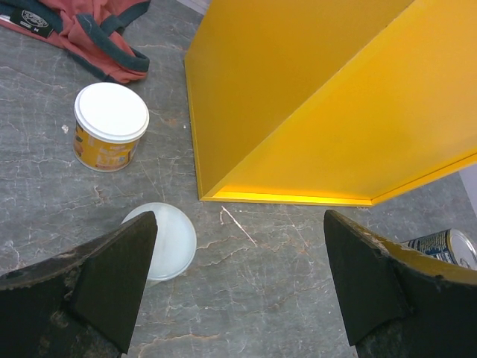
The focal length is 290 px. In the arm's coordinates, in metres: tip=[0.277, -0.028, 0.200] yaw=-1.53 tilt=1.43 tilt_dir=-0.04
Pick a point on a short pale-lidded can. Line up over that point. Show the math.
Short pale-lidded can: pixel (167, 242)
Where the gripper would land: (167, 267)
Offset right in the picture ≈ -0.003 m
Offset up in the picture ≈ 0.020 m
Picture right, in the arm's axes = (cos(yaw), sin(yaw)) = (cos(-1.53), sin(-1.53)) = (0.041, -0.999)
Picture up, in the arm's axes = (-sin(yaw), cos(yaw)) = (0.999, 0.041)
Move = offset right * picture right + offset up * picture up = -0.003 * (0.041, -0.999) + 0.020 * (0.999, 0.041) = (0.020, 0.004) m
Goal = tip + move = (0.277, -0.028) + (0.020, 0.004) = (0.297, -0.024) m
Distance to move = sqrt(0.020^2 + 0.004^2) = 0.02040 m
Lined up before the move (within 0.02 m)? 0.02040 >= 0.02, so no
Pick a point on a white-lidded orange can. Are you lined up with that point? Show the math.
White-lidded orange can: pixel (111, 123)
Where the gripper would land: (167, 267)
Offset right in the picture ≈ -0.070 m
Offset up in the picture ≈ 0.122 m
Picture right, in the arm's axes = (cos(yaw), sin(yaw)) = (cos(-1.53), sin(-1.53)) = (0.041, -0.999)
Picture up, in the arm's axes = (-sin(yaw), cos(yaw)) = (0.999, 0.041)
Move = offset right * picture right + offset up * picture up = -0.070 * (0.041, -0.999) + 0.122 * (0.999, 0.041) = (0.119, 0.075) m
Goal = tip + move = (0.277, -0.028) + (0.119, 0.075) = (0.396, 0.047) m
Distance to move = sqrt(0.119^2 + 0.075^2) = 0.141 m
Lined up (within 0.02 m)? 0.141 >= 0.02, so no
